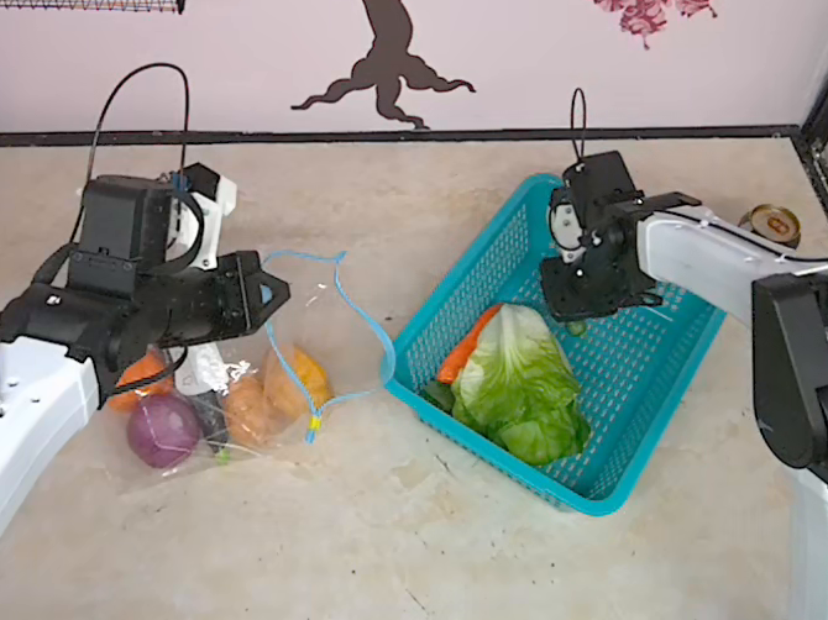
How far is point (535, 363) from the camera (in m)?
0.91
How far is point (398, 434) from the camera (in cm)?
95.3
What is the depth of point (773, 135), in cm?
125.6
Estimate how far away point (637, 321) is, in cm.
104.7
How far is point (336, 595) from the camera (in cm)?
85.4
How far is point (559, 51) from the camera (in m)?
1.20
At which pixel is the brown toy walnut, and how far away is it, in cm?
(247, 404), 91.4 cm
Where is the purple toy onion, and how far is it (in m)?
(162, 427), 0.898 m
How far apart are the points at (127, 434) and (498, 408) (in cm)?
37.8
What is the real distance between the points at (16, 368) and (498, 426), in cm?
50.2
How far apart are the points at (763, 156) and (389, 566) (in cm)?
74.2
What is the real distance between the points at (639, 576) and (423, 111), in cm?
64.9
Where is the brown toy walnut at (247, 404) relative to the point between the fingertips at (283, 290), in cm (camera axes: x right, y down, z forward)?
-4.4, 12.3, 9.5
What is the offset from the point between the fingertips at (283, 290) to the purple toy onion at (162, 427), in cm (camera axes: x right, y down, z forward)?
-12.8, 14.4, 8.0
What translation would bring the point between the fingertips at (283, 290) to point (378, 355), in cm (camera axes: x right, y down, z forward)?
8.8, 6.6, 4.6
